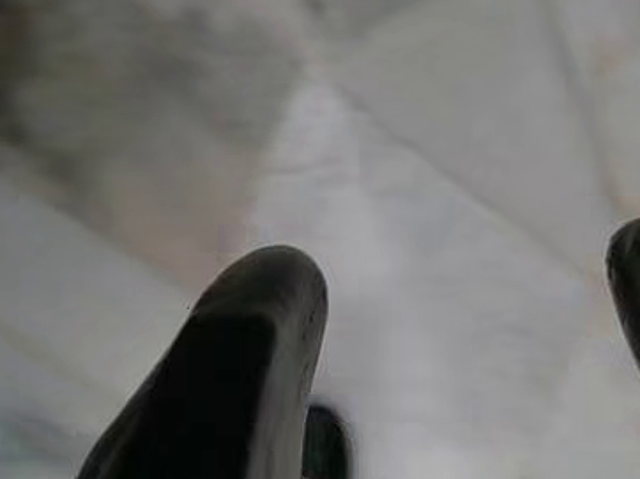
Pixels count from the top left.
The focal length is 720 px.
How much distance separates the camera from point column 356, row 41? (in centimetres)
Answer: Somewhere near 64.7 cm.
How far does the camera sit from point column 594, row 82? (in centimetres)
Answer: Somewhere near 63.9 cm.
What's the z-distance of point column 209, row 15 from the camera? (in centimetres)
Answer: Somewhere near 66.1 cm.
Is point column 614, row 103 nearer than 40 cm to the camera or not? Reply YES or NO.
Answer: NO
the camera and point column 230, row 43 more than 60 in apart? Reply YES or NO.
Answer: NO
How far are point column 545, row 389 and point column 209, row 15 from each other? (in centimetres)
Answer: The distance is about 44.7 cm.
